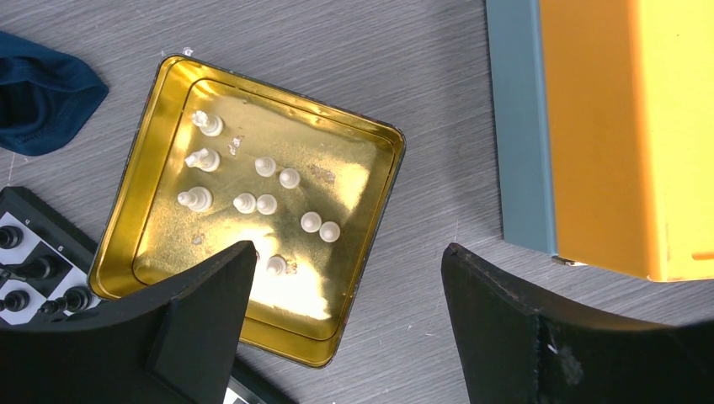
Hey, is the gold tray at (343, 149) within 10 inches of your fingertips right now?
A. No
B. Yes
B.
